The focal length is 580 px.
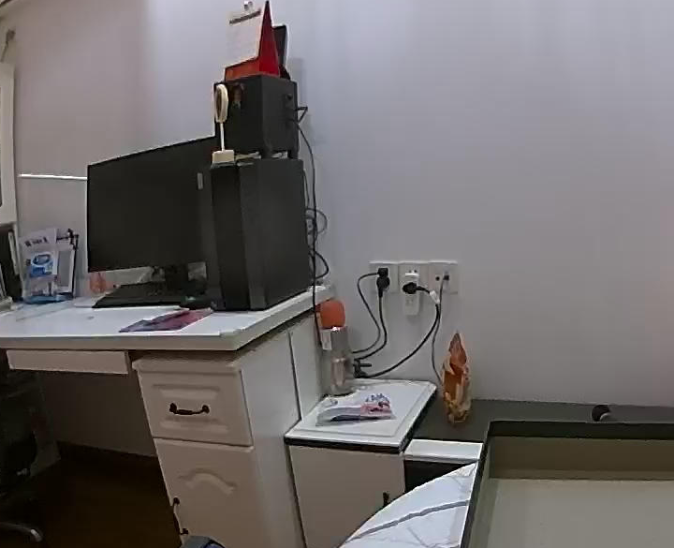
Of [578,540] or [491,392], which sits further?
[491,392]

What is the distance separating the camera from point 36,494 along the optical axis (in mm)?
2029

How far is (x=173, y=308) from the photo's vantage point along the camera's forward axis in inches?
61.30

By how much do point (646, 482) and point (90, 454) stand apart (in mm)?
2367

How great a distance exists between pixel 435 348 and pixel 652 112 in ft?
2.91

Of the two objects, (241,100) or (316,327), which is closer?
(241,100)

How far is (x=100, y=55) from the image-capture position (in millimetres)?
1953

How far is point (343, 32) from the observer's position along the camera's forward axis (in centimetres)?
159.4

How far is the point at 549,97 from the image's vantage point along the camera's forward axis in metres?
1.41

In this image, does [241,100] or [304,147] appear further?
[304,147]

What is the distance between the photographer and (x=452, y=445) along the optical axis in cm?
129.9

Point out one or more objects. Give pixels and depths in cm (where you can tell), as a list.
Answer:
- white desk [125,338]: 132.9 cm
- low cabinet [667,414]

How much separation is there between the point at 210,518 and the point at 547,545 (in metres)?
1.12

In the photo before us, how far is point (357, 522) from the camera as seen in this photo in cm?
136.1

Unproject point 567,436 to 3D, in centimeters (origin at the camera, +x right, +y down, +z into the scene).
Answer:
(23.2, 16.3, 53.5)

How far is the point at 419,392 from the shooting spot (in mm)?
1551

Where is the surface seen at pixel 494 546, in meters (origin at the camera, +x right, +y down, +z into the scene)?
(0.126, 0.225, 0.427)

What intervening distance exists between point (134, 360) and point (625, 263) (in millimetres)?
1270
